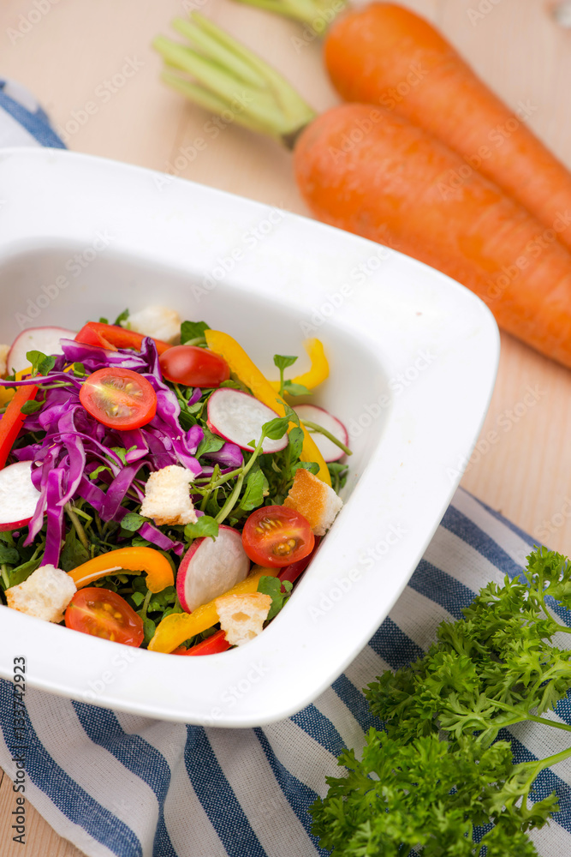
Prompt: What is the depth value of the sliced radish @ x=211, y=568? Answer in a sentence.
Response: The z-distance from the camera to the sliced radish @ x=211, y=568 is 12.3 in.

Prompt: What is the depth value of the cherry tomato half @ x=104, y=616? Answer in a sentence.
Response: The z-distance from the camera to the cherry tomato half @ x=104, y=616 is 12.1 in.

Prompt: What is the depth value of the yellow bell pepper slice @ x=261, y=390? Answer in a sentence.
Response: The z-distance from the camera to the yellow bell pepper slice @ x=261, y=390 is 13.6 in.

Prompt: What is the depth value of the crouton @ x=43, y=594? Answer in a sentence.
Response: The z-distance from the camera to the crouton @ x=43, y=594 is 11.7 in.

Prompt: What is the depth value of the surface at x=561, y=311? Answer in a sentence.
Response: The z-distance from the camera to the surface at x=561, y=311 is 17.5 in.

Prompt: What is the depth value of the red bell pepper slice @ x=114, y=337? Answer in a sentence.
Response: The z-distance from the camera to the red bell pepper slice @ x=114, y=337 is 14.0 in.

